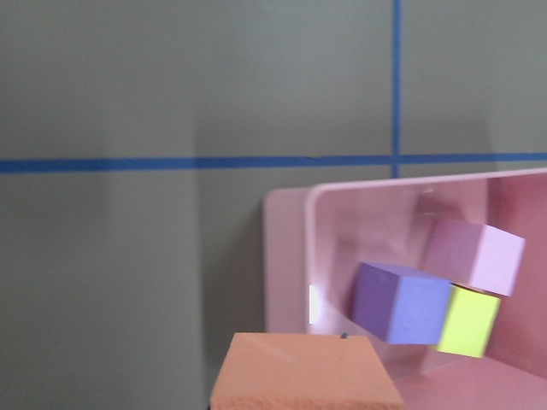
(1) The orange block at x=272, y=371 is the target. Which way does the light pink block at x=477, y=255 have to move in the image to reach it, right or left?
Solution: left
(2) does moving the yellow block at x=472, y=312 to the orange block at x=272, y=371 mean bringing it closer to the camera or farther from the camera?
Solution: closer
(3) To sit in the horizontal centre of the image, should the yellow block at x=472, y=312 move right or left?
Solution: left
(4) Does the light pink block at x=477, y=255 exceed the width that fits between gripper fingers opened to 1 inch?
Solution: yes
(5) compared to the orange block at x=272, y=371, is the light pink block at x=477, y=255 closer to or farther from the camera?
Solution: farther
